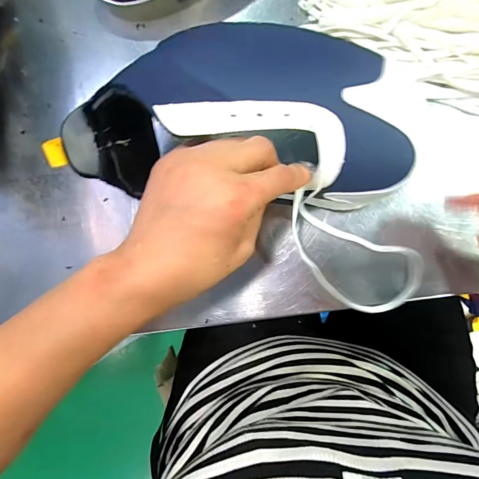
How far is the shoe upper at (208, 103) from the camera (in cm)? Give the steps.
Edges: (44, 145), (414, 164)
Real size ≈ 26.2 cm
Size in the image = √((414 - 44)² + (164 - 145)²) = 370 px
Focal length ≈ 340 px
Distance = focal length × real size / size in the image = 340 × 26.2 / 370 = 24.1 cm
